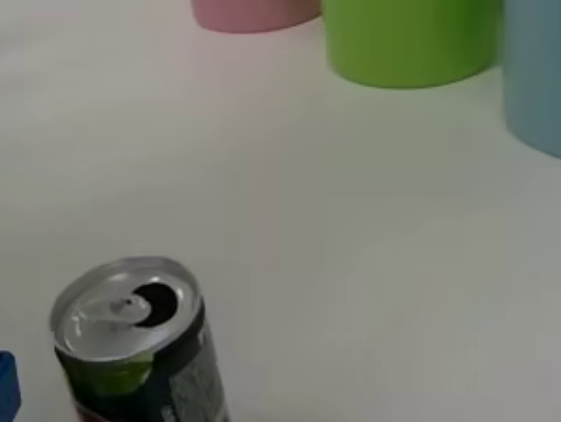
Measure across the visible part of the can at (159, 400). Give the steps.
Real size: about 5.2 cm
Edges: (77, 419), (222, 386)
Size in the image = sqrt((222 - 77)^2 + (419 - 386)^2) = 149 px
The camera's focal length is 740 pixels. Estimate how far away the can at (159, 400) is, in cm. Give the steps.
Distance from the camera = focal length * real size / size in the image = 740 * 5.2 / 149 = 25.8 cm
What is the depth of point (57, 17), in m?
0.86
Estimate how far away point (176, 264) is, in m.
0.27
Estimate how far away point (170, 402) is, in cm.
24.5
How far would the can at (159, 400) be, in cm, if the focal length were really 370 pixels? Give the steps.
Distance from the camera = focal length * real size / size in the image = 370 * 5.2 / 149 = 12.9 cm
